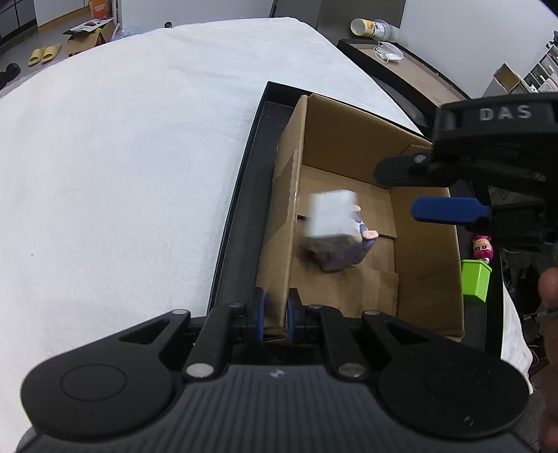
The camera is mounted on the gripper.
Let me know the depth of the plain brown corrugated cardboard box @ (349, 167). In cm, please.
27.1
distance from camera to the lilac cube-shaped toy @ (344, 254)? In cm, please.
20.4
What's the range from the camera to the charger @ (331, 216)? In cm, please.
19.5
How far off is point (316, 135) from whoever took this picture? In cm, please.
23.8
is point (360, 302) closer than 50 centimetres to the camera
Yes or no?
yes
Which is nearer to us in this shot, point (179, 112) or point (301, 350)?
point (301, 350)
